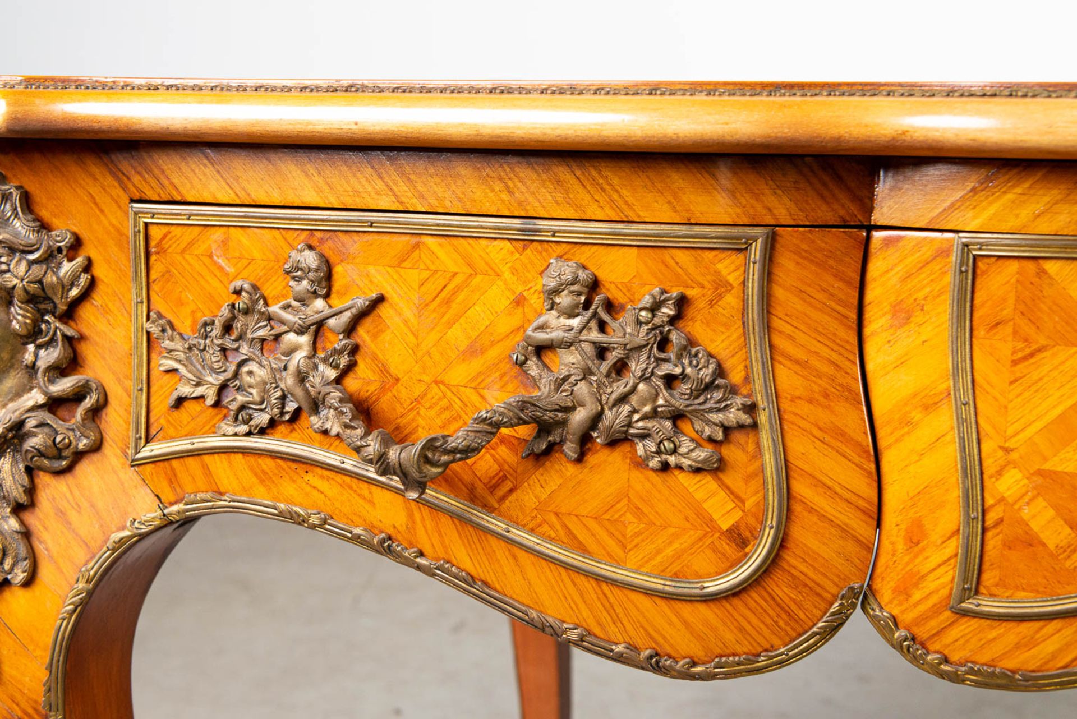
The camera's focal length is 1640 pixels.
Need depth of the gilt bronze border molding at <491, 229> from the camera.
766 millimeters

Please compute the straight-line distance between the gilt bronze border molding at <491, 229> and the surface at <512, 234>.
10 millimeters

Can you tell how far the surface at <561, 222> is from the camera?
755 millimeters

